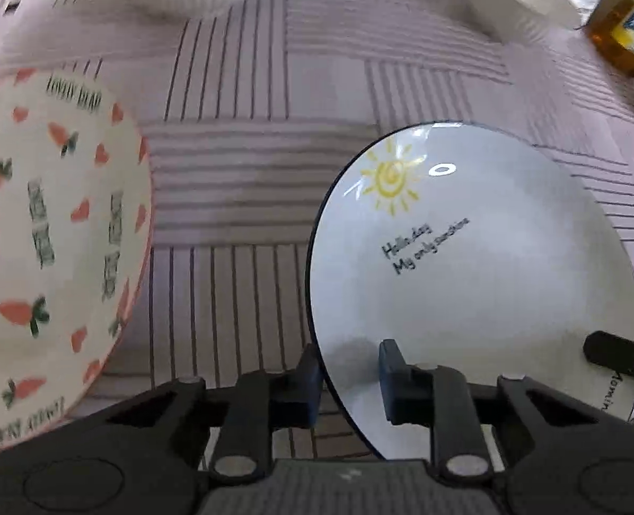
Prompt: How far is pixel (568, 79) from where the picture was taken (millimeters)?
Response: 311 mm

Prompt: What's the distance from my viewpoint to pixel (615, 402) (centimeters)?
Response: 15.6 cm

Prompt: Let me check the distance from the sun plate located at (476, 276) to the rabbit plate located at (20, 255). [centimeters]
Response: 25.1 cm

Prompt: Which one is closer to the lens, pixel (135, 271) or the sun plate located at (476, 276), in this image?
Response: Pixel (135, 271)

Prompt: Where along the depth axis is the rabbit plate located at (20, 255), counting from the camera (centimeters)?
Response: 17.0 cm

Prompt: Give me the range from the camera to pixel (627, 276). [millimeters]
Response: 184 mm

